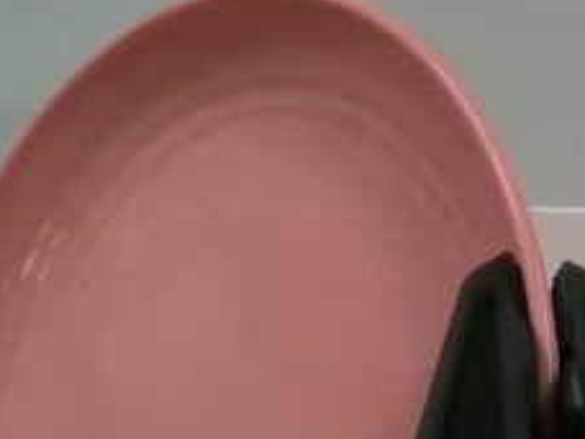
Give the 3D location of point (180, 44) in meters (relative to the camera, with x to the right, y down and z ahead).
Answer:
(-0.020, -0.032, 0.170)

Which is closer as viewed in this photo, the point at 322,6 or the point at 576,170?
the point at 322,6

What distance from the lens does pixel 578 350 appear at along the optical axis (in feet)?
0.315

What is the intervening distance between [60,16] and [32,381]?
906 mm

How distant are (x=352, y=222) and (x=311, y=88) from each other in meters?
0.026

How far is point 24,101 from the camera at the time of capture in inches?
45.21

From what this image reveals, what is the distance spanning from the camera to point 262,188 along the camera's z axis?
0.168 m

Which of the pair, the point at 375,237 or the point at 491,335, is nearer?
the point at 491,335

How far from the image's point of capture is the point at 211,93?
0.570 ft

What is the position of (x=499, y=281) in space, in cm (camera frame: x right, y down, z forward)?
(2.7, 0.8, 10.9)

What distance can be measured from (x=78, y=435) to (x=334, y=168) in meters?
0.083

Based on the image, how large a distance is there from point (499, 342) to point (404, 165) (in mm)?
52

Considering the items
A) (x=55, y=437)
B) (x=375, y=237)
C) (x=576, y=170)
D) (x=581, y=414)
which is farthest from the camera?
(x=576, y=170)

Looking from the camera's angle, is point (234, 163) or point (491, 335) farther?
point (234, 163)

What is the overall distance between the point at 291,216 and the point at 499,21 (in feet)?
2.140

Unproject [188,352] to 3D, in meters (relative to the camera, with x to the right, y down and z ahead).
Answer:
(-0.021, 0.027, 0.175)

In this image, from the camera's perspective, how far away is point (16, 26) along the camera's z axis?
108.9 centimetres

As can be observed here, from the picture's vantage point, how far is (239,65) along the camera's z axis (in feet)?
0.552

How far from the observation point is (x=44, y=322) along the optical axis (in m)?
0.197

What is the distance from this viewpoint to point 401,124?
0.145 metres

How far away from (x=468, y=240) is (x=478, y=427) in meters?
0.047

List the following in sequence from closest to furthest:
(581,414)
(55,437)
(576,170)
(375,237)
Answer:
(581,414) < (375,237) < (55,437) < (576,170)

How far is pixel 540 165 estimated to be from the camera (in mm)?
809
